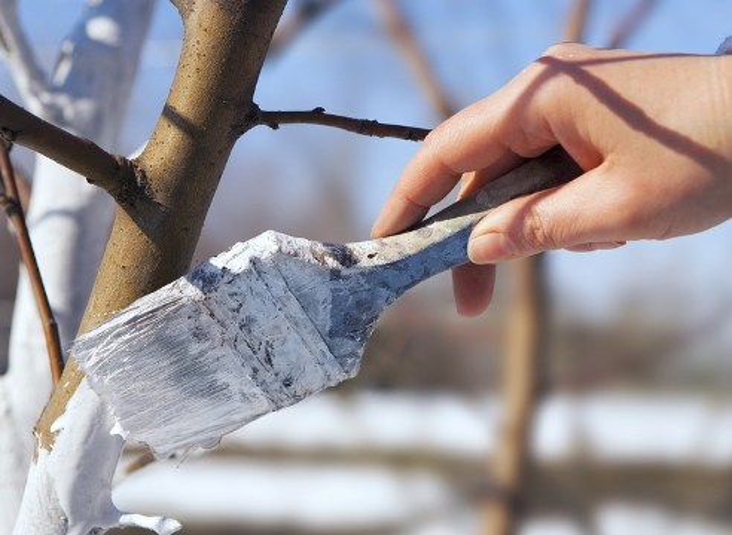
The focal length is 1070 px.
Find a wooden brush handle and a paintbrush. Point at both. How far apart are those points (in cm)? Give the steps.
Wooden brush handle: at (458, 222), depth ≈ 42.5 cm
Paintbrush: at (274, 318), depth ≈ 40.1 cm
Gap in the image plane ≈ 8.0 cm
Depth gap = 42.5 − 40.1 = 2.4 cm
Total distance = √(gap in the image plane² + depth gap²) = √(8.0² + 2.4²) = 8.4 cm
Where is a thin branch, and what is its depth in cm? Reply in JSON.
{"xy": [341, 124], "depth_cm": 46.9}
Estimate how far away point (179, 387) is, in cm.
41.2
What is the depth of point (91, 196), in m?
0.604
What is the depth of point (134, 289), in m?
0.419
